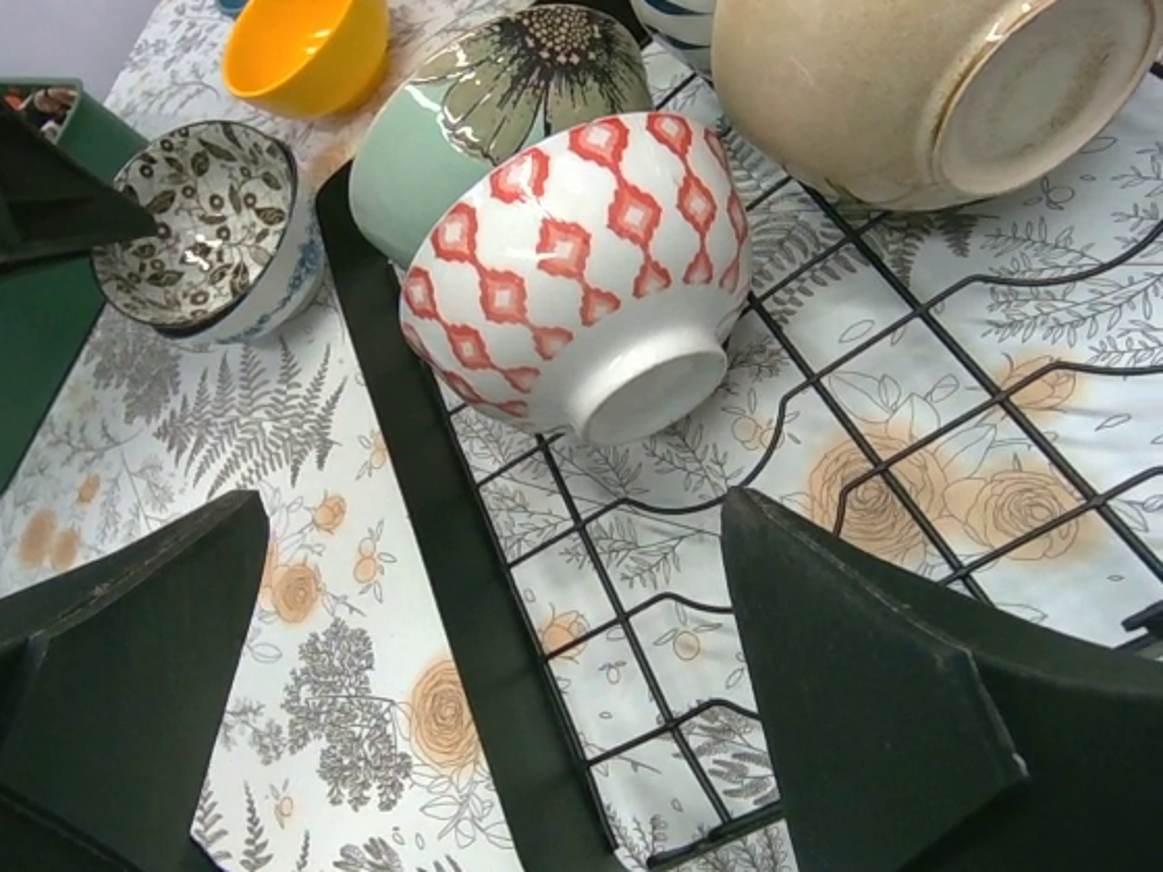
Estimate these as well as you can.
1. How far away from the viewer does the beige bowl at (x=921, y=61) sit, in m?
0.187 m
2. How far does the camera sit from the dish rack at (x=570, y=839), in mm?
225 mm
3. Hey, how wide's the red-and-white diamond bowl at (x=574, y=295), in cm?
9.9 cm
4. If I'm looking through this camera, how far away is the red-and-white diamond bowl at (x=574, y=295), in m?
0.214 m
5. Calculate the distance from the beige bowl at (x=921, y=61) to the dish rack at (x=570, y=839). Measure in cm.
21.9 cm
